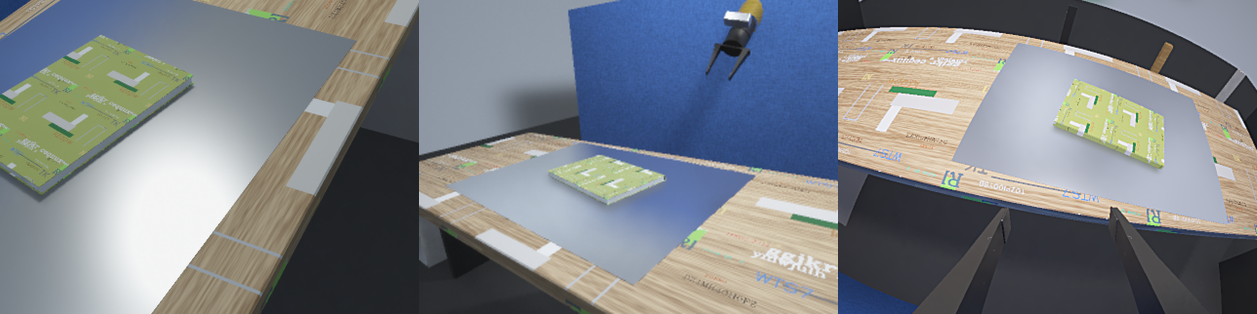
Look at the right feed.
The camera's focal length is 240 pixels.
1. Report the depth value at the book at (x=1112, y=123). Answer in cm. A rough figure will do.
47
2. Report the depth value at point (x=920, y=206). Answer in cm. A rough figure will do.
119
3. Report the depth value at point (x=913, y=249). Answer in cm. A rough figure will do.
104
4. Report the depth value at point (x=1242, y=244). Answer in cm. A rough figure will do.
139
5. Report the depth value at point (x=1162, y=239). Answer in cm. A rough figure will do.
133
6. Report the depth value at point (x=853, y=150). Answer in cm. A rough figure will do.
34
